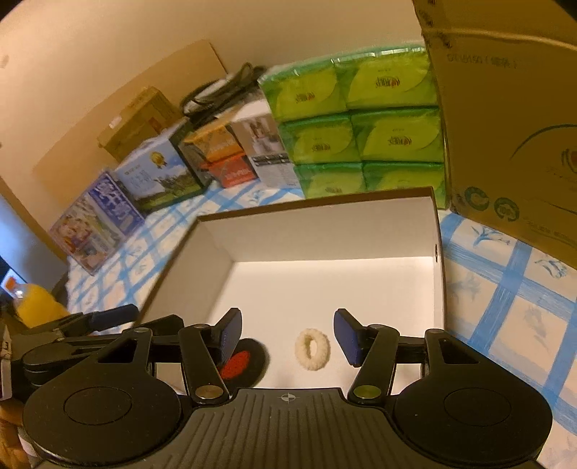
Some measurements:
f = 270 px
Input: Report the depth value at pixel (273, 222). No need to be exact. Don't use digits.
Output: Thirty-six centimetres
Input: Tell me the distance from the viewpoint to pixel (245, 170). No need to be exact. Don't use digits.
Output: Sixty-six centimetres
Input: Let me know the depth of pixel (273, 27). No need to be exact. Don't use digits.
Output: Ninety-three centimetres
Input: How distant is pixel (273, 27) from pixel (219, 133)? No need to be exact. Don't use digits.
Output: Eighty-two centimetres
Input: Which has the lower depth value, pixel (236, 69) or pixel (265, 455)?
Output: Pixel (265, 455)
